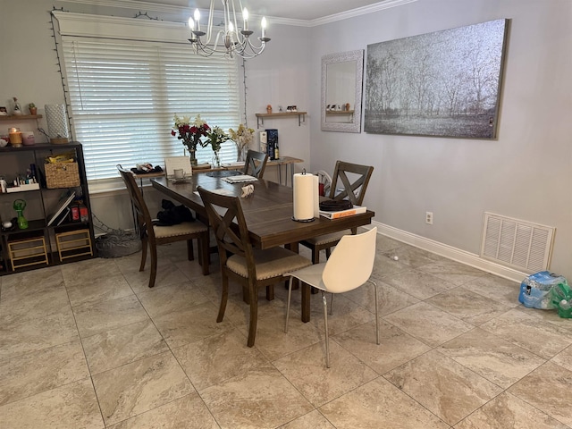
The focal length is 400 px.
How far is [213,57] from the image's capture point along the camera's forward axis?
452 centimetres

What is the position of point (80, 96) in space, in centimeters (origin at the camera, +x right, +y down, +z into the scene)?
(-200, -116, 390)

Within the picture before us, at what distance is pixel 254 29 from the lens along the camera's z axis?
463 centimetres

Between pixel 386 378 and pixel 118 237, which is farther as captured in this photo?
pixel 118 237

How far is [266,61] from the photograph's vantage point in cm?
481

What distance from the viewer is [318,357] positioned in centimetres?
229

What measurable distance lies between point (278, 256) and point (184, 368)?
0.85 meters

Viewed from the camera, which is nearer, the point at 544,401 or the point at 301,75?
the point at 544,401

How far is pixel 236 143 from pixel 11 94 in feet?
7.17

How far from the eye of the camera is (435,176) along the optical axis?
12.3 ft

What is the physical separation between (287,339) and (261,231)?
733 mm

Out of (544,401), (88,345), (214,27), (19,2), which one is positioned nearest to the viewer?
(544,401)

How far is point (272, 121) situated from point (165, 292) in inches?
107

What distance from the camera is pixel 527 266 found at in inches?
123

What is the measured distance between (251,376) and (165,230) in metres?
1.57

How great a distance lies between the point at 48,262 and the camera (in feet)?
12.1

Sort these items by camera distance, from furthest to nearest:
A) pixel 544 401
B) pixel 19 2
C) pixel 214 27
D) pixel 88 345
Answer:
pixel 214 27 > pixel 19 2 > pixel 88 345 > pixel 544 401

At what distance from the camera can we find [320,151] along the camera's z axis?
17.1 ft

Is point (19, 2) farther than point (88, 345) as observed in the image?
Yes

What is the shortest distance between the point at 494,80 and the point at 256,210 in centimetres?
212

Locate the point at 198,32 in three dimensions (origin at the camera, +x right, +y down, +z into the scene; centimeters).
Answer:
(-55, -114, 251)

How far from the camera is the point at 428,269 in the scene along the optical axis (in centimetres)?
352

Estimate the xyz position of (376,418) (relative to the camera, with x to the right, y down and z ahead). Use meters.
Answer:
(0.42, 0.94, 1.84)
